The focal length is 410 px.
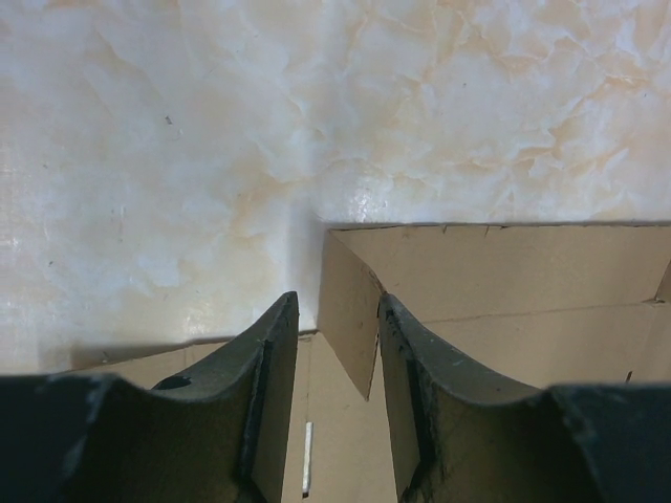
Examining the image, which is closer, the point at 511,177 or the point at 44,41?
the point at 44,41

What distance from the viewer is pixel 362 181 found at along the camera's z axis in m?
0.201

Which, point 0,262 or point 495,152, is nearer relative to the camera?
point 0,262

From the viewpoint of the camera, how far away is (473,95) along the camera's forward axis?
0.202 m

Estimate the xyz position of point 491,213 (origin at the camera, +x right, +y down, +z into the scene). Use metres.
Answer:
(0.084, -0.022, 0.228)

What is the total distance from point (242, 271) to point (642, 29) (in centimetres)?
24.5

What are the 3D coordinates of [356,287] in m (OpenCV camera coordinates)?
(0.007, 0.016, 0.181)

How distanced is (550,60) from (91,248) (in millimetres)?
238

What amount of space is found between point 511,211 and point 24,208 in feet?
0.769

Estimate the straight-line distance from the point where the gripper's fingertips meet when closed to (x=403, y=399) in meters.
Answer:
0.058

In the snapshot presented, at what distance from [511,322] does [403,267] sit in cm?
9.1

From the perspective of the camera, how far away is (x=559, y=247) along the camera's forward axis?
0.251m

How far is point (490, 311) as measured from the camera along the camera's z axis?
0.830 ft

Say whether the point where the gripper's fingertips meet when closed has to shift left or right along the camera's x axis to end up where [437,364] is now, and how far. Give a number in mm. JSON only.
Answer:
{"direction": "right", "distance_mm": 19}

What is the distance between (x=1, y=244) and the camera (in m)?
0.166

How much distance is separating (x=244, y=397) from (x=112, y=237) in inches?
5.51

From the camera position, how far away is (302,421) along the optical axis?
24.1 centimetres

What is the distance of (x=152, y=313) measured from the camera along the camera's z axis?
0.194 meters

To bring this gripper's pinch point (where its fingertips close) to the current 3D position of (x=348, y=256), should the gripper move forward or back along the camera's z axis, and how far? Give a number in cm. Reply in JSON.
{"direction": "forward", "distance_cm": 4.0}

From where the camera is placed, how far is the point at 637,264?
27.7cm

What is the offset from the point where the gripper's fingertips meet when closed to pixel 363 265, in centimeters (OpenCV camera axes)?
(0.9, -1.3, 3.0)

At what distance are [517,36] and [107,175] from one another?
19.9 cm

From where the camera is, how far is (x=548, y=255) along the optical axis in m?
0.251

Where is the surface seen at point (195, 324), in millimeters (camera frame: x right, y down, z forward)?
(-72, 36, 201)

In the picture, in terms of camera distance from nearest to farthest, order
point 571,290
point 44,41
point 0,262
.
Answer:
point 44,41 → point 0,262 → point 571,290

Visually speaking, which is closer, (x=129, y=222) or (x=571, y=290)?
(x=129, y=222)

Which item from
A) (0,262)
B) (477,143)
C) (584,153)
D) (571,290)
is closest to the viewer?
(0,262)
